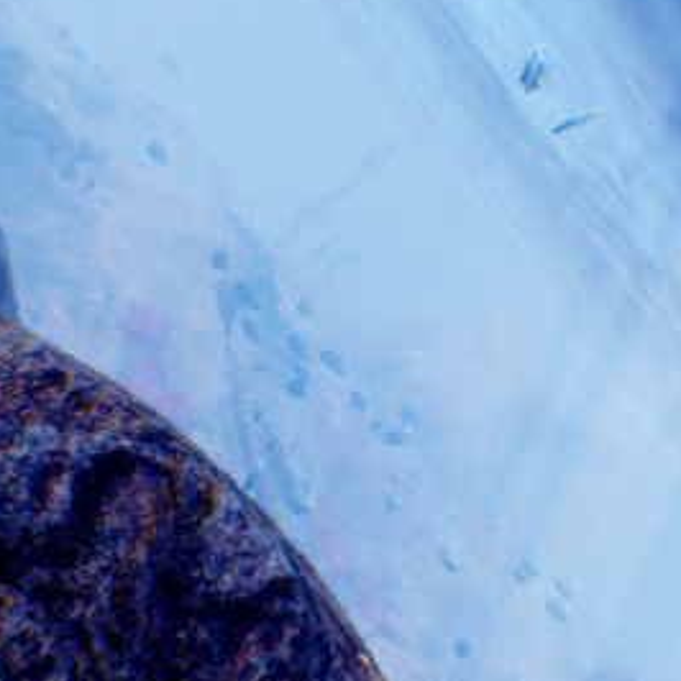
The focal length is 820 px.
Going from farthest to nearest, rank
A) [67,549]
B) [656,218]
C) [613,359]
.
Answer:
[613,359]
[656,218]
[67,549]

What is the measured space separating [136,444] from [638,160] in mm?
19753

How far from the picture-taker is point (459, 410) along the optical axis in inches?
1417

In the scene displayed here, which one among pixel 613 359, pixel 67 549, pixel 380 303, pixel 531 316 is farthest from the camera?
pixel 531 316

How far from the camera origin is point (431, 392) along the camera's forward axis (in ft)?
115

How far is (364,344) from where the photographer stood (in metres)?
35.2

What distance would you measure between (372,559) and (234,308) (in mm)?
8180

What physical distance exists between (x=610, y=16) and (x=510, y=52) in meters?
7.83

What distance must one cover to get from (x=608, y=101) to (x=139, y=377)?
40.7ft

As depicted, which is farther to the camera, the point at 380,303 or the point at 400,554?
the point at 380,303

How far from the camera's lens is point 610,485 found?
1747 inches

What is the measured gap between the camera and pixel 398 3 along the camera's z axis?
32438 mm

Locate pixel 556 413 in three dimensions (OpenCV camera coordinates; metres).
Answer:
(10.70, 3.64, 38.67)

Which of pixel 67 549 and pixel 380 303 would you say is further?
pixel 380 303

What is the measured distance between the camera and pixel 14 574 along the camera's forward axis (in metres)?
2.11

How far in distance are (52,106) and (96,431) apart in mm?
26734

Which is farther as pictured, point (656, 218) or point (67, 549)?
point (656, 218)

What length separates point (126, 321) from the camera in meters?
20.2

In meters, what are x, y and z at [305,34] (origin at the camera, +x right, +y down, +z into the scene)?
(-2.14, -25.47, 73.47)

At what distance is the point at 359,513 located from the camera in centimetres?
2756

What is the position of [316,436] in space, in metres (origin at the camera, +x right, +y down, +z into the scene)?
(-0.59, 3.19, 26.74)

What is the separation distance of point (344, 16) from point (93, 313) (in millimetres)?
32655

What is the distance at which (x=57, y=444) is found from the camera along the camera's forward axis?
2300mm
